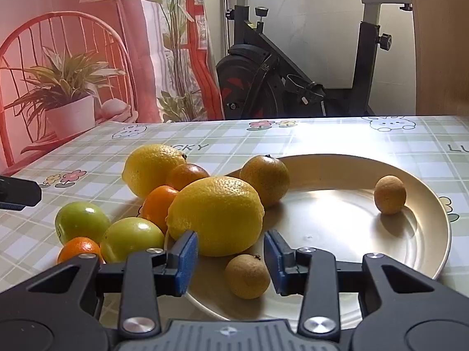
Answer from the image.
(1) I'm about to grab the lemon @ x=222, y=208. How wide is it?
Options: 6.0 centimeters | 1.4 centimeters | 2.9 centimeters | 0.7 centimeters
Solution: 6.0 centimeters
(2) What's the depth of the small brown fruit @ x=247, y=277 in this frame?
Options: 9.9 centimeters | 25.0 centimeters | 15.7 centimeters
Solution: 15.7 centimeters
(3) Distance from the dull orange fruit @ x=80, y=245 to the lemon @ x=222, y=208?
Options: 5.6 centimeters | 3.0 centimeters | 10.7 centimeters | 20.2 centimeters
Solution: 10.7 centimeters
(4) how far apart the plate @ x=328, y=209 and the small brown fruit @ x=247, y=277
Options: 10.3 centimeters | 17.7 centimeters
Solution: 10.3 centimeters
